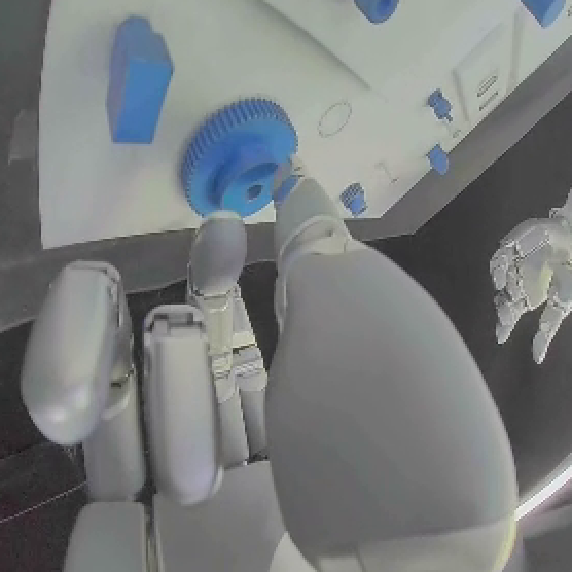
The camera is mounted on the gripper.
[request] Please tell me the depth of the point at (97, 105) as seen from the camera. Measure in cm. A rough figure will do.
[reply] 8cm
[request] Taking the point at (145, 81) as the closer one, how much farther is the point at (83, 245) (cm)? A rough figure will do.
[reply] 7cm
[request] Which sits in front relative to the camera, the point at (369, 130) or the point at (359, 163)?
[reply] the point at (369, 130)
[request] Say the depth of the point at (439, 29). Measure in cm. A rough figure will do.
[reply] 10cm
